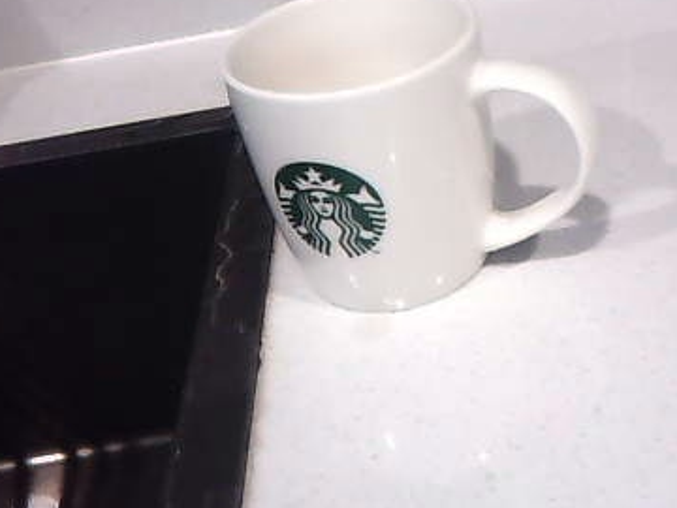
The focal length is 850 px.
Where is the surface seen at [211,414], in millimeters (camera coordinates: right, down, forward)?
(-41, 52, 284)

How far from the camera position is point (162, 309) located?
511 millimetres

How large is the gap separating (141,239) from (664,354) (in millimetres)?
307

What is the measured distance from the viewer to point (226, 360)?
0.303 metres

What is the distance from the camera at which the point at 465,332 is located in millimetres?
292

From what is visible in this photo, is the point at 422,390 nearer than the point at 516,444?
No

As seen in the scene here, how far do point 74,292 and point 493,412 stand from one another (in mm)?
315

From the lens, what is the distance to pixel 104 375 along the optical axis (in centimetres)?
54.0

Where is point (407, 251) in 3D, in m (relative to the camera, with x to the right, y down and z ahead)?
(0.023, -0.001, 0.290)

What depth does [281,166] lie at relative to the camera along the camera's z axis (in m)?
0.280

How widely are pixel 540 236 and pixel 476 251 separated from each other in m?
0.034

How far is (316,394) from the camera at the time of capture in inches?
11.24

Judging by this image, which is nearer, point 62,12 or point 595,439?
point 595,439

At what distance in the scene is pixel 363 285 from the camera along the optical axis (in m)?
0.302

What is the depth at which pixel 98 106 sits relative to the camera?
0.505 m

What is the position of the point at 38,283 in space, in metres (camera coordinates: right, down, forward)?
(-0.166, 0.017, 0.501)

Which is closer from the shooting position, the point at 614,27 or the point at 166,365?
the point at 614,27

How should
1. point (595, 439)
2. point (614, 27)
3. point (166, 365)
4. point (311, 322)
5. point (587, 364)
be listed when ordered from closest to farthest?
point (595, 439), point (587, 364), point (311, 322), point (614, 27), point (166, 365)

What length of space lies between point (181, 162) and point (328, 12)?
0.531 ft

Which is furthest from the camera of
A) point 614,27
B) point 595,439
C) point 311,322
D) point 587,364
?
point 614,27

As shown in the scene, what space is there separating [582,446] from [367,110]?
11.7 cm

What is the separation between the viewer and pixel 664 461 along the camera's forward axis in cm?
23.1
